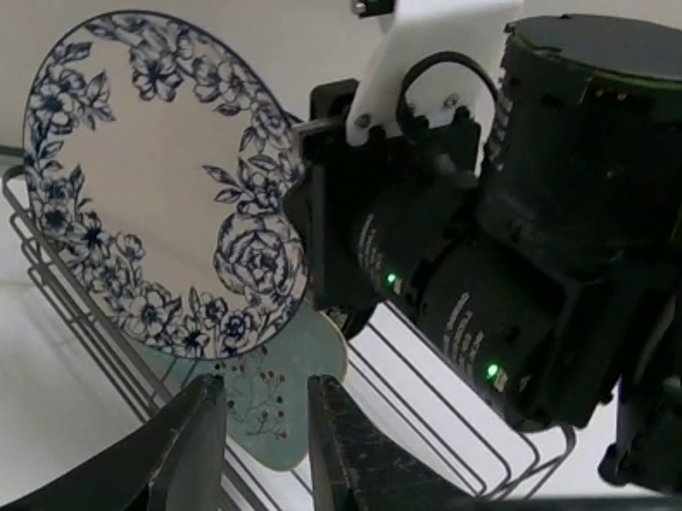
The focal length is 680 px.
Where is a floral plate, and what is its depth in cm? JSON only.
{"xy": [163, 208], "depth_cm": 42.1}
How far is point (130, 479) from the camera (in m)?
0.09
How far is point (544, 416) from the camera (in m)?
0.21
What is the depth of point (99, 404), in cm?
50.7
